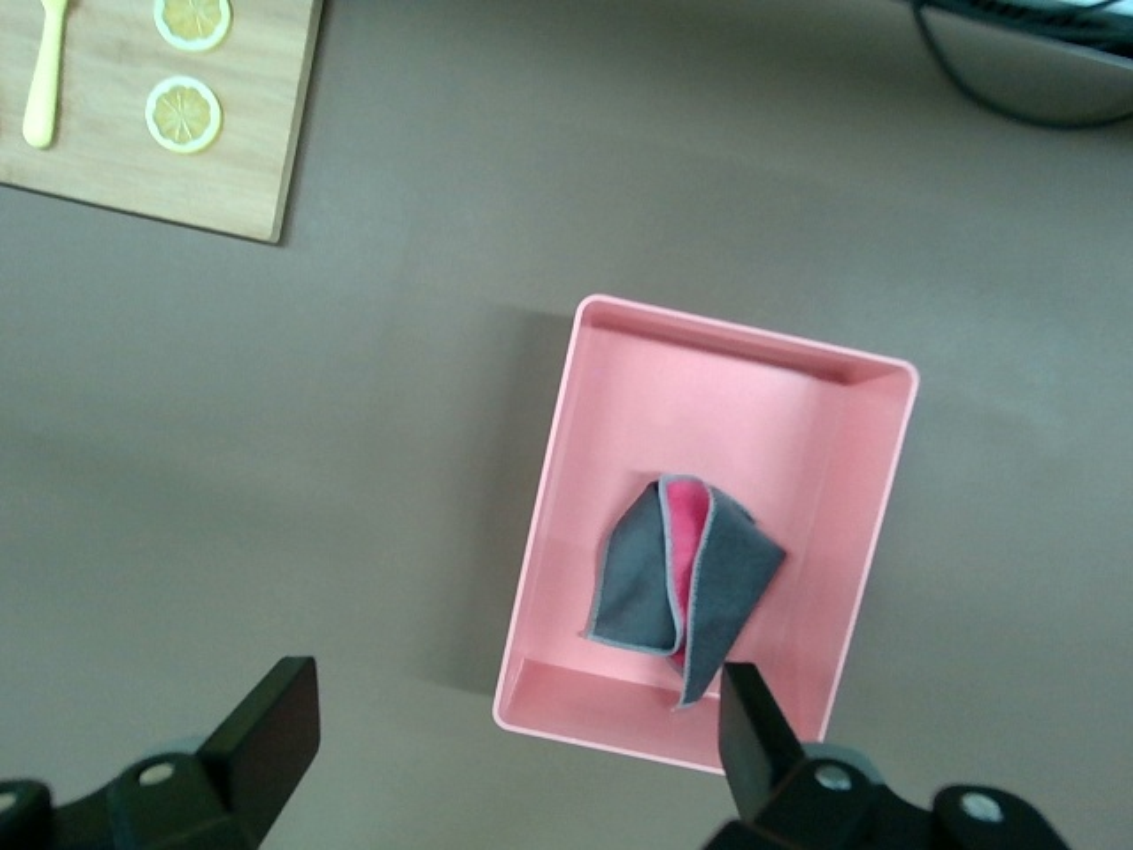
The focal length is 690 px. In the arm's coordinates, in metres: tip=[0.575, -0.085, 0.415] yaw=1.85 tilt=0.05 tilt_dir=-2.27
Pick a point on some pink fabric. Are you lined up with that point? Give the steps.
Pink fabric: pixel (685, 494)
Spot straight below the gripper: (567, 462)
Error right in the picture ~ 0.097 m
Error up in the picture ~ -0.025 m
Picture right, in the arm's axes = (cos(yaw), sin(yaw)) = (cos(1.85), sin(1.85)) = (-0.276, 0.961)
Picture up, in the arm's axes = (-sin(yaw), cos(yaw)) = (-0.961, -0.276)
Move = error right * picture right + error up * picture up = 0.097 * (-0.276, 0.961) + (-0.025) * (-0.961, -0.276) = (-0.003, 0.100) m
Goal = tip + move = (0.575, -0.085) + (-0.003, 0.100) = (0.572, 0.015) m
Distance to move = sqrt((-0.003)**2 + 0.100**2) = 0.100 m
Lined up (within 0.02 m)? 0.100 >= 0.02, so no
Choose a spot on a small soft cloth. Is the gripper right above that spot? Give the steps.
Small soft cloth: pixel (691, 565)
Spot straight below the gripper: (567, 462)
Error right in the picture ~ 0.101 m
Error up in the picture ~ -0.083 m
Picture right, in the arm's axes = (cos(yaw), sin(yaw)) = (cos(1.85), sin(1.85)) = (-0.276, 0.961)
Picture up, in the arm's axes = (-sin(yaw), cos(yaw)) = (-0.961, -0.276)
Move = error right * picture right + error up * picture up = 0.101 * (-0.276, 0.961) + (-0.083) * (-0.961, -0.276) = (0.052, 0.120) m
Goal = tip + move = (0.575, -0.085) + (0.052, 0.120) = (0.627, 0.035) m
Distance to move = sqrt(0.052**2 + 0.120**2) = 0.131 m
Lined up (within 0.02 m)? 0.131 >= 0.02, so no
